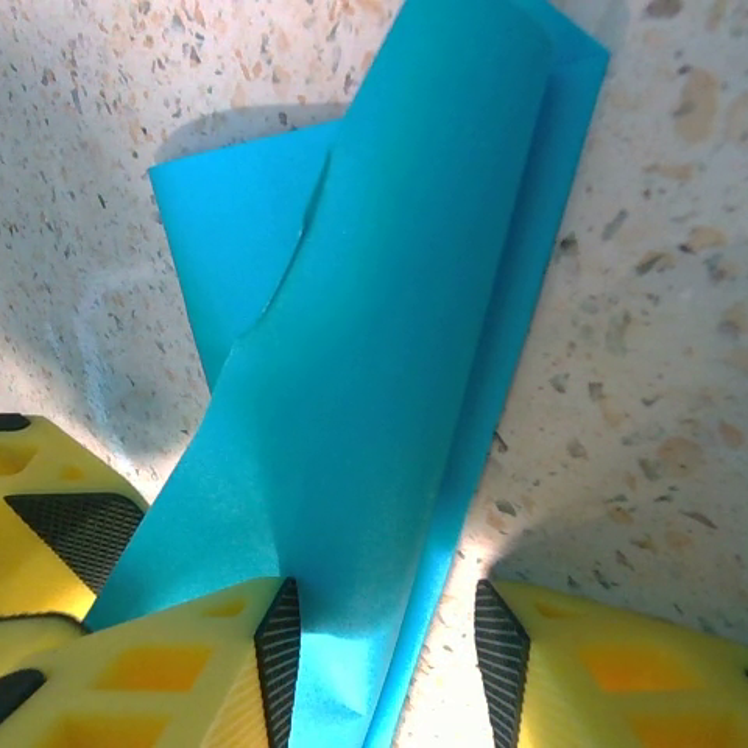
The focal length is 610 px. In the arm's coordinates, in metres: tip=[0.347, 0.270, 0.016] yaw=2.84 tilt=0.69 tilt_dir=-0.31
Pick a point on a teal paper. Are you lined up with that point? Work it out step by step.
Teal paper: at (360, 256)
Going straight down, the gripper lands at: (391, 606)
Error right in the image ≈ 0.000 m
Error up in the image ≈ 0.055 m
Image right, in the arm's axes = (cos(yaw), sin(yaw)) = (cos(2.84), sin(2.84)) = (-0.955, 0.297)
Image up, in the arm's axes = (-sin(yaw), cos(yaw)) = (-0.297, -0.955)
Move = error right × image right + error up × image up = 0.000 × (-0.955, 0.297) + 0.055 × (-0.297, -0.955) = (-0.016, -0.053) m
New position = tip + move = (0.347, 0.270) + (-0.016, -0.053) = (0.331, 0.217) m
Length of the move = √((-0.016)² + (-0.053)²) = 0.055 m
Lined up (within 0.02 m)? 0.055 ≥ 0.02, so no
